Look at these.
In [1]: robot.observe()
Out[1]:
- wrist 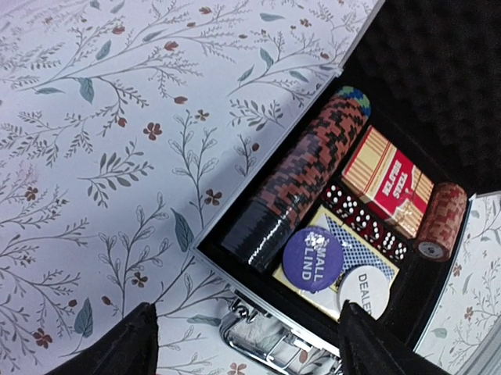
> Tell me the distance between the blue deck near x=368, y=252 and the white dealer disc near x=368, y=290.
30 millimetres
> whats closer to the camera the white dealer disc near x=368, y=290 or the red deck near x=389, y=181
The white dealer disc
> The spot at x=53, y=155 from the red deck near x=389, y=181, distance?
301 millimetres
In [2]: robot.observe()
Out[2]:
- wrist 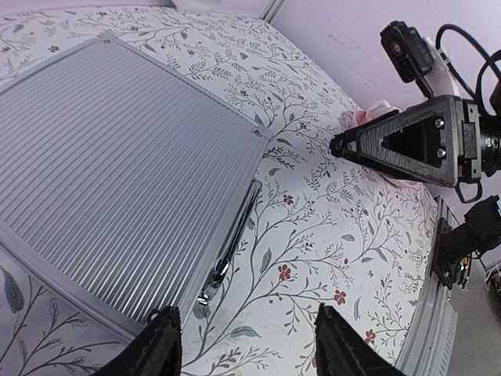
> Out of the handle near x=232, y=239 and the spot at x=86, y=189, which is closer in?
The spot at x=86, y=189
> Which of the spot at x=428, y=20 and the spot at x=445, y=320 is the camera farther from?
The spot at x=428, y=20
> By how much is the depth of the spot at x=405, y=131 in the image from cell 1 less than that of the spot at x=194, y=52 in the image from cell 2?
174 millimetres
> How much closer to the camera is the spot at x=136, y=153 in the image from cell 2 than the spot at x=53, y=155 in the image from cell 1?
35 millimetres
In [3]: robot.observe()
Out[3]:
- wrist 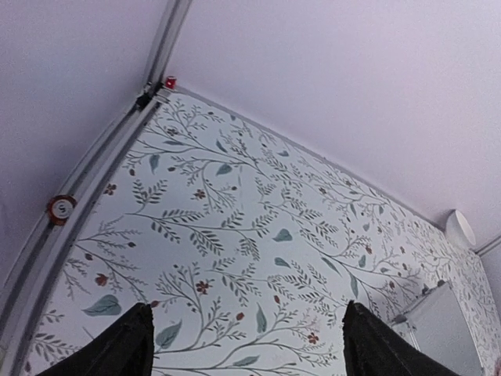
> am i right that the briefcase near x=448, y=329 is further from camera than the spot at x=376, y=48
No
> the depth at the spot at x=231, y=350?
217 millimetres
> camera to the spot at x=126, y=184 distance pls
276 millimetres
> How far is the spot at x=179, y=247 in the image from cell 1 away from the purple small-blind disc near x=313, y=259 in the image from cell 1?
99 millimetres
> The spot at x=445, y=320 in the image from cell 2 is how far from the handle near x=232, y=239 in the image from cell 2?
412 millimetres
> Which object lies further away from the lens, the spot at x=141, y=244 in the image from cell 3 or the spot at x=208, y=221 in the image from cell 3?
The spot at x=208, y=221 in the image from cell 3
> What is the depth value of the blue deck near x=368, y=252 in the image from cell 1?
189 millimetres
